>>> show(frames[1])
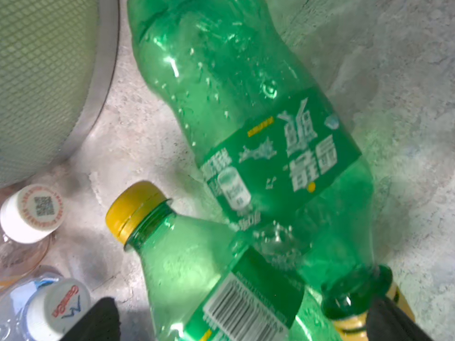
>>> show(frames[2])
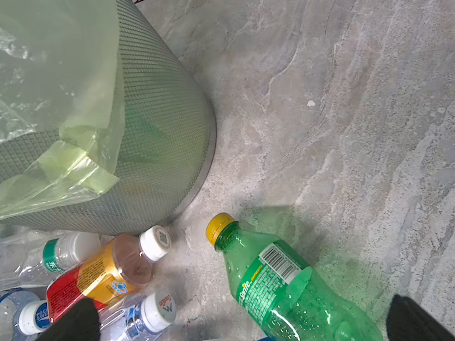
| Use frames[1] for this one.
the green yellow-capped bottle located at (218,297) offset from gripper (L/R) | 0.8 centimetres left |
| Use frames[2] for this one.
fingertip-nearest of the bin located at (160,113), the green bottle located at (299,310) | the green bottle |
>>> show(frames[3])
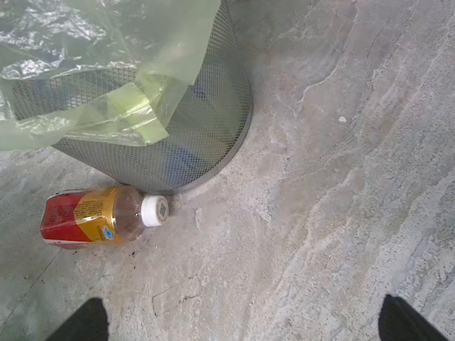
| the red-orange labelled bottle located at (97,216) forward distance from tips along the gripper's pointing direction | 19.3 centimetres |
